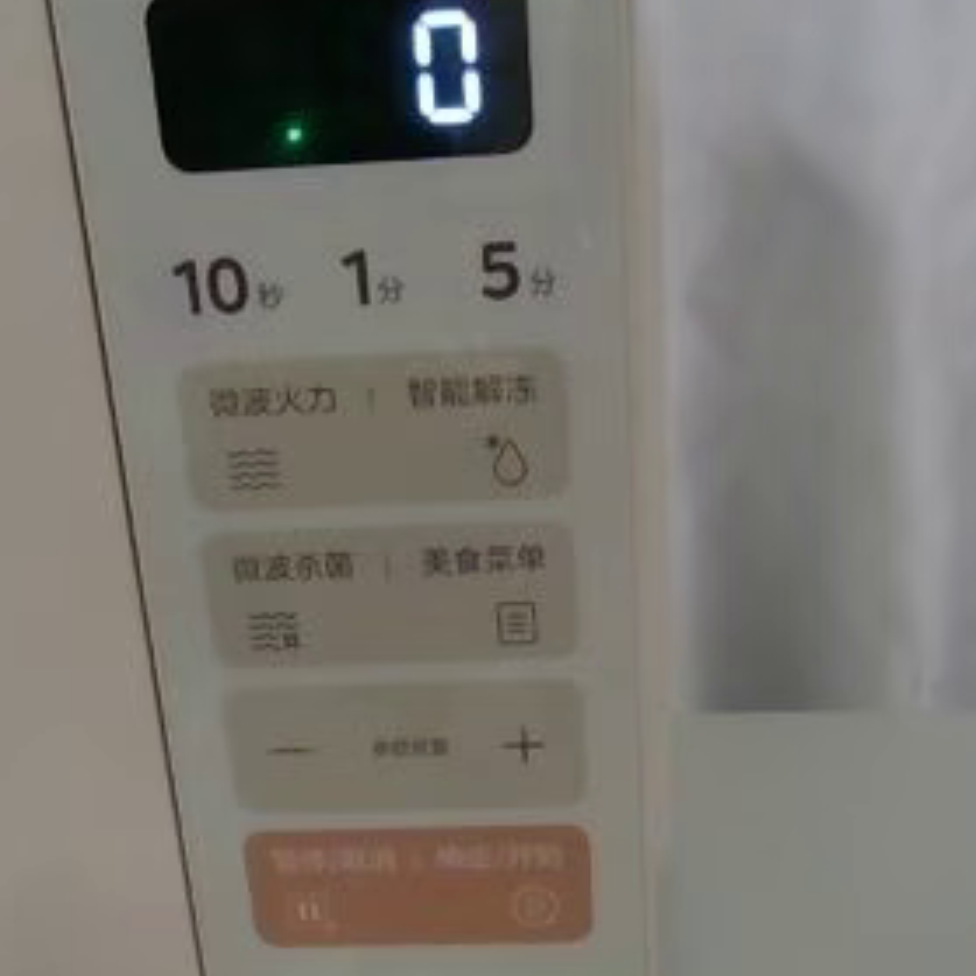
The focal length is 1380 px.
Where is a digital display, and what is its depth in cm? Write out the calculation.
Location: (358, 68)
Edges: (154, 83), (528, 59)
Apparent size = sqrt((528 - 154)^2 + (83 - 59)^2) = 375 px
True size ≈ 5.2 cm
Depth = focal length * true size / apparent size = 1380 * 5.2 / 375 = 19.1 cm
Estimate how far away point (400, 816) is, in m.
0.231
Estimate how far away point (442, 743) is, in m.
0.226
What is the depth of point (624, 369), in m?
0.203
